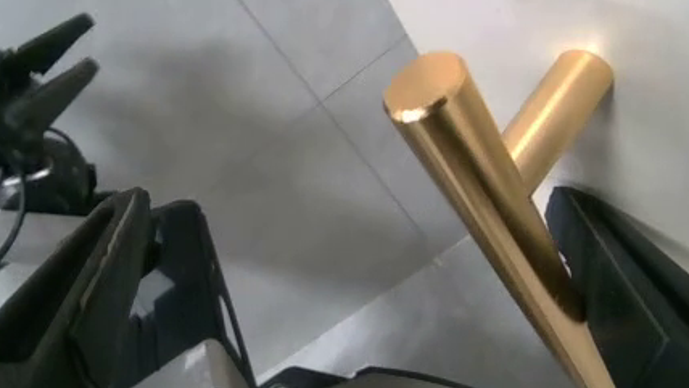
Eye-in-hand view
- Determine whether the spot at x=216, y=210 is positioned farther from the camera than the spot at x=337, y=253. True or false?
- false
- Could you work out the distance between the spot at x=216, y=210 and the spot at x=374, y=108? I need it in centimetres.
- ~26.0 centimeters
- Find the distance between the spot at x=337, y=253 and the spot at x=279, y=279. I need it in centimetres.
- ~10.5 centimeters
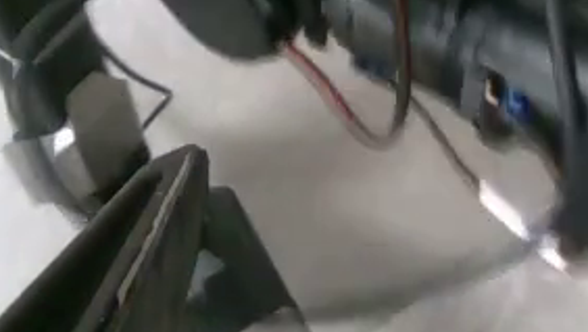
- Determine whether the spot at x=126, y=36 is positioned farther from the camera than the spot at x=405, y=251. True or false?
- false
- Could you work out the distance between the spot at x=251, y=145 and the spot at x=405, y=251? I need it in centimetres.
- ~31.6 centimeters
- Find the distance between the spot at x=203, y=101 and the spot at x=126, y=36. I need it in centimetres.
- ~10.6 centimeters
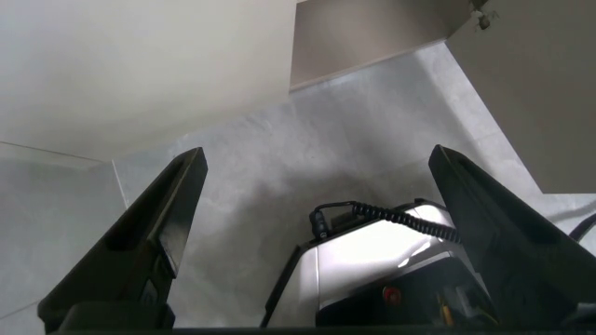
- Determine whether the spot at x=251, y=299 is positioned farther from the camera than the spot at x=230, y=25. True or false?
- true
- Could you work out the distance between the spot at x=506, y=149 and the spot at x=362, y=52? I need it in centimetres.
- ~47.1 centimeters
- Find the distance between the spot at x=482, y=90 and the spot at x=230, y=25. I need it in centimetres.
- ~56.9 centimeters
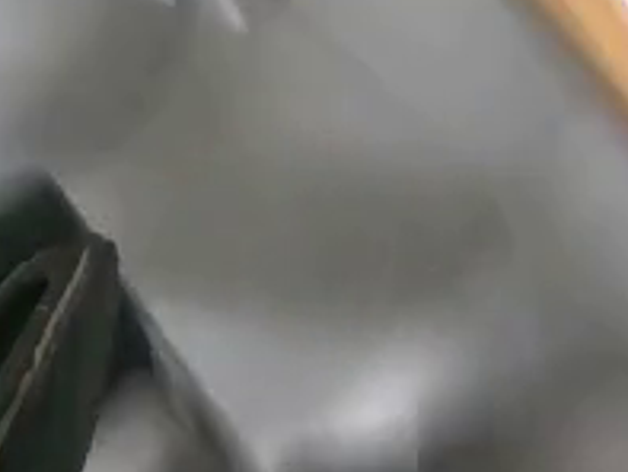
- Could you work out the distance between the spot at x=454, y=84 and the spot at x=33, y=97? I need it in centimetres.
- ~32.5 centimeters
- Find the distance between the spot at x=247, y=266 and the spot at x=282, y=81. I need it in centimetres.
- ~16.5 centimeters
